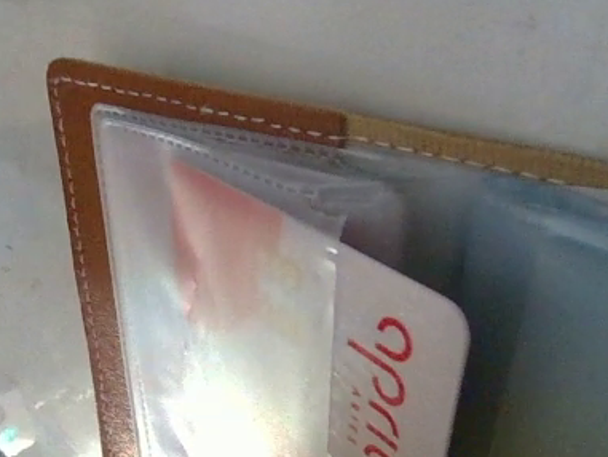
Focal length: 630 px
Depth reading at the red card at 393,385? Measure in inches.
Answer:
2.7
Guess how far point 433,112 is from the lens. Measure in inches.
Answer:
3.1
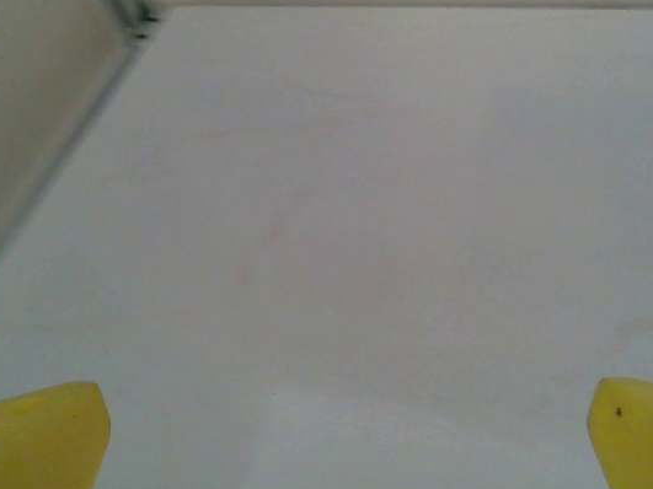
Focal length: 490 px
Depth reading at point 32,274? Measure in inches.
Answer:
13.6
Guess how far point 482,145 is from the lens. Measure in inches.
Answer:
13.6
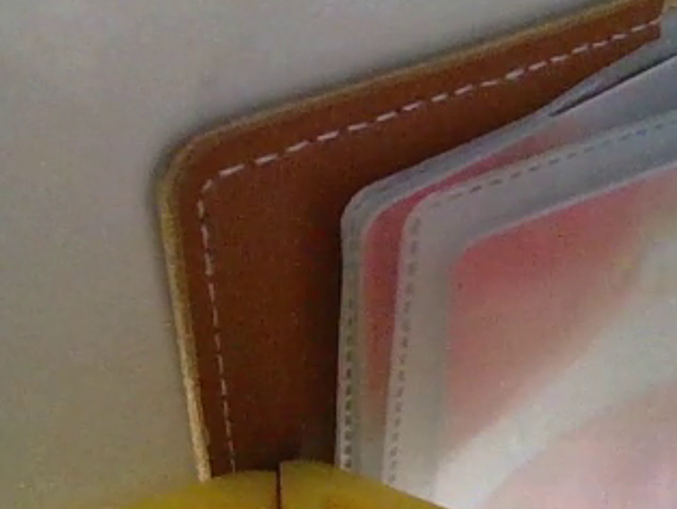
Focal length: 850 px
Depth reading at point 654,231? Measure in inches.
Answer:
3.6
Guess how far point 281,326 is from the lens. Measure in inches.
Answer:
3.1
